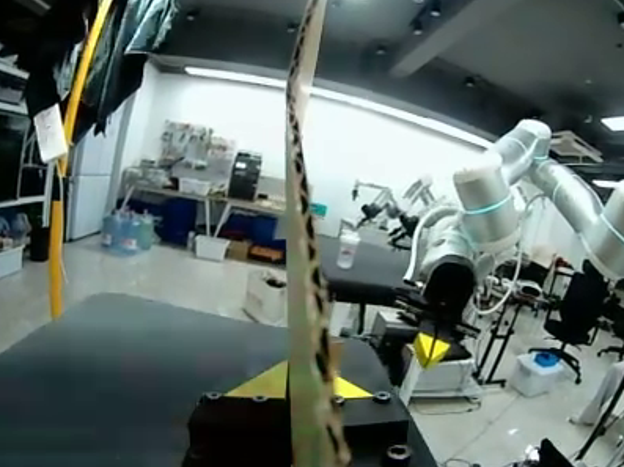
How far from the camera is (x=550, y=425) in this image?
152.9 cm

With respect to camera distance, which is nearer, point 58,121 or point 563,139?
point 58,121

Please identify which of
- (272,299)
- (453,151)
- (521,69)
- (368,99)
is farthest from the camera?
(453,151)

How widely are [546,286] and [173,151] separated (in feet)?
21.552

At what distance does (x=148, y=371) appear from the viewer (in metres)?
0.450

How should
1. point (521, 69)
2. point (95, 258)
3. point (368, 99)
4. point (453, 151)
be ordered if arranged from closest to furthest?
1. point (95, 258)
2. point (521, 69)
3. point (368, 99)
4. point (453, 151)

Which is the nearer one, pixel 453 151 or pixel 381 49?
pixel 381 49

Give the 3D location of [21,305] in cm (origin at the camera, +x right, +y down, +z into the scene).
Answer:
(-203.0, 49.1, 161.8)

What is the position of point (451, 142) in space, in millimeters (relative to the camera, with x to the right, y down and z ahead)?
(2357, -1542, 5103)

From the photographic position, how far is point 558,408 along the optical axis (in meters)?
1.738

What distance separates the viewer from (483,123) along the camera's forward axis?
4.607 m

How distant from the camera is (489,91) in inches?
175.14

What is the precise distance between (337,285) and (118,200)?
403.9cm

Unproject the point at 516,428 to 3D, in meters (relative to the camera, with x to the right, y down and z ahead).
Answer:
(1.293, 1.198, 1.516)

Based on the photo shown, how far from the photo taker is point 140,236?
3483mm

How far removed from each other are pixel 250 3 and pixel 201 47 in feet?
3.478

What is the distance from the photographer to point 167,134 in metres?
4.649

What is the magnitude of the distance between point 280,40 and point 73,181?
11.052ft

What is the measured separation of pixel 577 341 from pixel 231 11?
5.632m

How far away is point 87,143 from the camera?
3.147 metres

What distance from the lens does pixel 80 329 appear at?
49.7 cm

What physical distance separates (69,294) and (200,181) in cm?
263.7
